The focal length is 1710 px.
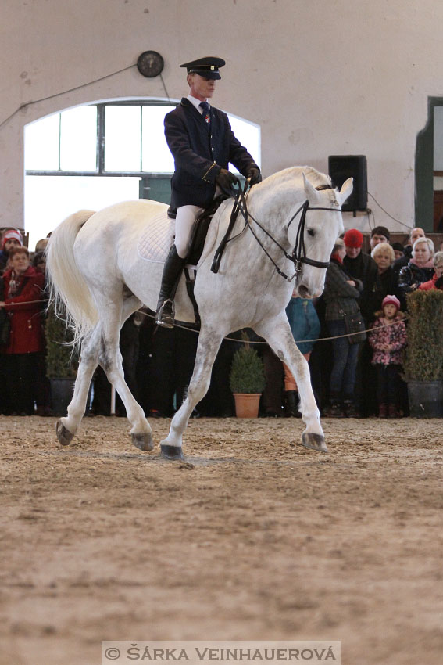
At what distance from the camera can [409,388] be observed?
1981cm

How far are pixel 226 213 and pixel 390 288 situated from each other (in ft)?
29.1

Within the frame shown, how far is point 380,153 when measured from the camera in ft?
105

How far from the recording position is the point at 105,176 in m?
34.6

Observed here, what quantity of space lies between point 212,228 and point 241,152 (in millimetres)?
1313

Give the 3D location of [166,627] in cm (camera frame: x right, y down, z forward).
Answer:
(-15, 78, 454)

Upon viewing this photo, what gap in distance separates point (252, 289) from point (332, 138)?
20512mm

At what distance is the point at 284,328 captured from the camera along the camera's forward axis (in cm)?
1218

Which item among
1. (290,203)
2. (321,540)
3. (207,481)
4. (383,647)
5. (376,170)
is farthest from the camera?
(376,170)

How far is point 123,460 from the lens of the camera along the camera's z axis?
1171 cm

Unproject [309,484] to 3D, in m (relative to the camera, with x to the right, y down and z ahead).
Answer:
(0.48, 0.83, 9.40)

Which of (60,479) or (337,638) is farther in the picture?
(60,479)

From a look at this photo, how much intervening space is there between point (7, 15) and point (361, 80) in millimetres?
6666

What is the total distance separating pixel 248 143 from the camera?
33781 millimetres

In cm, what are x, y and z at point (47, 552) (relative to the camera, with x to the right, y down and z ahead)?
(-63, 80, 623)

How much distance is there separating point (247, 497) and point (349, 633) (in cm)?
409

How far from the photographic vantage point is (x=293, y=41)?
3195cm

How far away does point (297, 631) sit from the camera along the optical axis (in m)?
4.49

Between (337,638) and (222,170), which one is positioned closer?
(337,638)

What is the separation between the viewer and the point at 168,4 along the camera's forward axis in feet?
104

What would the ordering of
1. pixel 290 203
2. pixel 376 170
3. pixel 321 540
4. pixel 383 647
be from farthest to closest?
1. pixel 376 170
2. pixel 290 203
3. pixel 321 540
4. pixel 383 647

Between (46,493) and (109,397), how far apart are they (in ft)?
36.3
